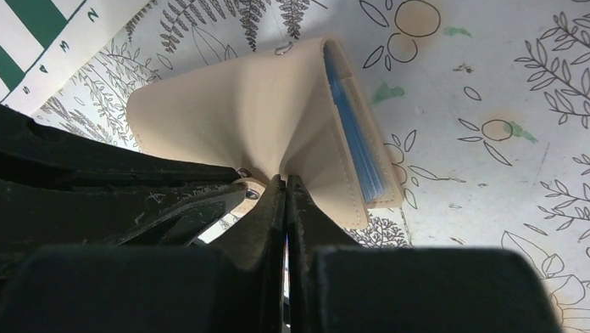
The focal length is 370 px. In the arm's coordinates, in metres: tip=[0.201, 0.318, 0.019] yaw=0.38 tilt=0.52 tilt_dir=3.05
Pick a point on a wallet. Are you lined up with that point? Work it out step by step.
Wallet: at (264, 114)
Spot straight below the gripper: (303, 161)
Gap right in the picture: about -0.010 m
Gap up in the picture: about 0.029 m
Picture right, in the arm's axes = (cos(yaw), sin(yaw)) = (cos(0.38), sin(0.38)) = (0.929, 0.371)
Picture up, in the arm's axes = (-sin(yaw), cos(yaw)) = (-0.371, 0.929)
Move = gap right * picture right + gap up * picture up = -0.010 * (0.929, 0.371) + 0.029 * (-0.371, 0.929) = (-0.020, 0.023) m
Target = tip + move = (0.201, 0.318) + (-0.020, 0.023) = (0.181, 0.341) m
Distance to move = sqrt((-0.020)^2 + 0.023^2) = 0.030 m
Lined up (within 0.02 m)? 0.030 >= 0.02, so no
